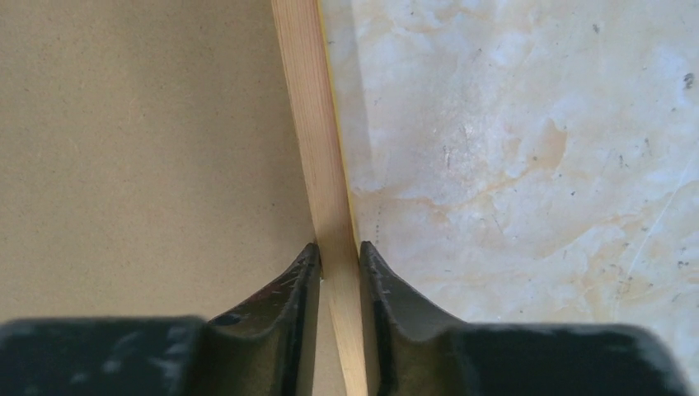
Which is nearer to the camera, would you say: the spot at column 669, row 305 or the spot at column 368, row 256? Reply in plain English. The spot at column 368, row 256 is closer to the camera.
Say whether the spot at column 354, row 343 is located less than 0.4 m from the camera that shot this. yes
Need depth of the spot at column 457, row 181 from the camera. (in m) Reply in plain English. It's 0.152 m away.
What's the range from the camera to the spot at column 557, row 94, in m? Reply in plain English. It's 0.141 m away.
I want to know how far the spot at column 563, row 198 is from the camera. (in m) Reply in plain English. That's 0.154 m.
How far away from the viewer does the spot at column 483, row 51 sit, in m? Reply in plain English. Maybe 0.137 m.
